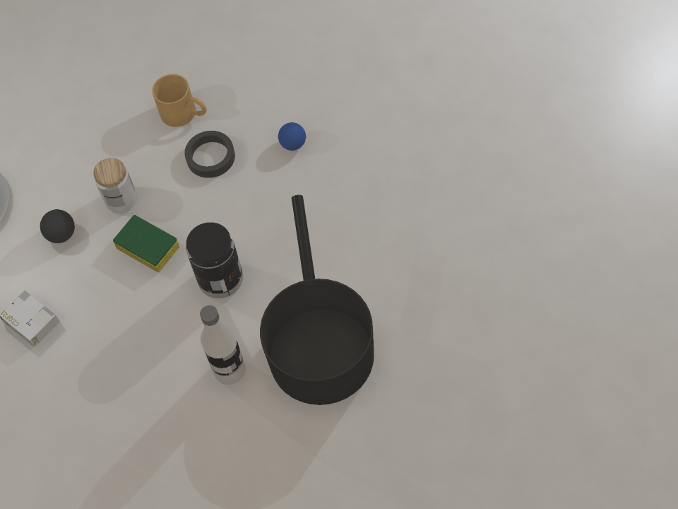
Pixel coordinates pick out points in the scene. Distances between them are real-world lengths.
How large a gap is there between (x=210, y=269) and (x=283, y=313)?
0.157 metres

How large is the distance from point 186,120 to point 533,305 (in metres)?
0.815

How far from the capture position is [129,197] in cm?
232.1

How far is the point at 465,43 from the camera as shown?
8.206 ft

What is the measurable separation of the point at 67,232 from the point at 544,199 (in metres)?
0.933

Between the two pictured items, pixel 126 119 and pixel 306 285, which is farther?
pixel 126 119

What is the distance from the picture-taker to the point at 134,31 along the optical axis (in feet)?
8.473

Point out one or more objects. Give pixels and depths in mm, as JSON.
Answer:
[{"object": "bottle", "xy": [221, 347], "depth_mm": 2023}, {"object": "pot", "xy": [317, 332], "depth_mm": 2184}]

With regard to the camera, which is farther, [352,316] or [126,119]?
[126,119]

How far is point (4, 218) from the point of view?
236.4 cm

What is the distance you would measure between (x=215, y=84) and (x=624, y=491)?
1.179m

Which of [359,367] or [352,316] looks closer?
[359,367]

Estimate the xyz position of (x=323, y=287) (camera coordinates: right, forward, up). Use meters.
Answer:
(-0.029, 2.134, -0.060)

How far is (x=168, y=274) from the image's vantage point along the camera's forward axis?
7.456 ft

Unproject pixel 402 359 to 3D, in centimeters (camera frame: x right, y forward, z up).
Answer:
(11.6, 215.0, -19.2)

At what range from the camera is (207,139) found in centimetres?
241.1

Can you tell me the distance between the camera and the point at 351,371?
2032 mm

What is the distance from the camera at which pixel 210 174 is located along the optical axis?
2.368 meters
